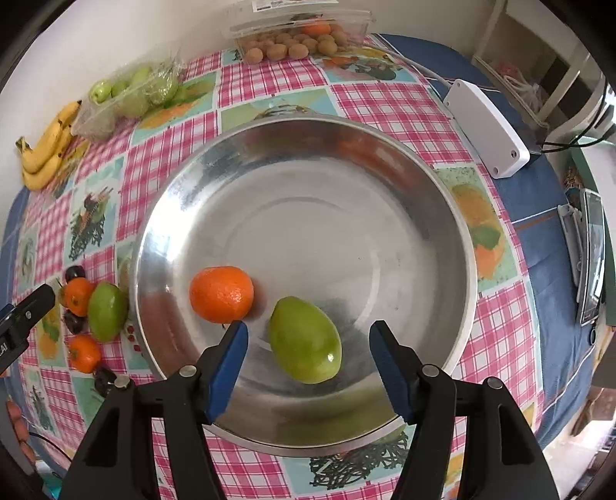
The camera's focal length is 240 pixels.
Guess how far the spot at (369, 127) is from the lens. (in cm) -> It's 15.3 cm away.
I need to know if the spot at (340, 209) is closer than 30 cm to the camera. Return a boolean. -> true
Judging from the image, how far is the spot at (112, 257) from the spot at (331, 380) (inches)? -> Just about 8.9 in.
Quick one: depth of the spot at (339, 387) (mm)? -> 144 mm from the camera.
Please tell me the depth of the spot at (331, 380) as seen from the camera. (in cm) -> It's 14.6 cm away.
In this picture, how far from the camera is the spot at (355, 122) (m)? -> Its depth is about 0.154 m.
